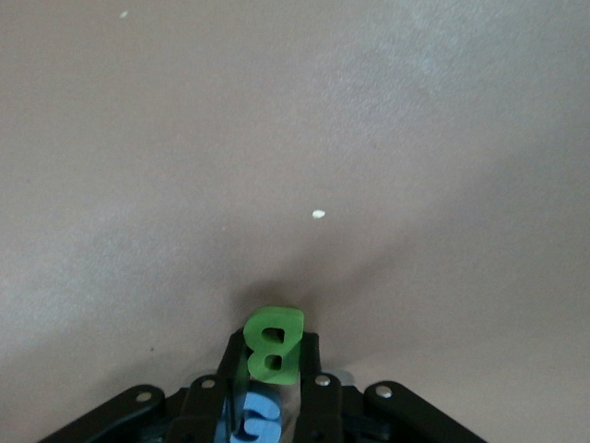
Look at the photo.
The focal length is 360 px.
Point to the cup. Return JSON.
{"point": null}
Point to the blue letter. Return JSON.
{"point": [253, 420]}
Could you tell me how far apart pixel (362, 216) and pixel (368, 185) really are? [centimetres] Return JSON.
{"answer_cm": 1.3}
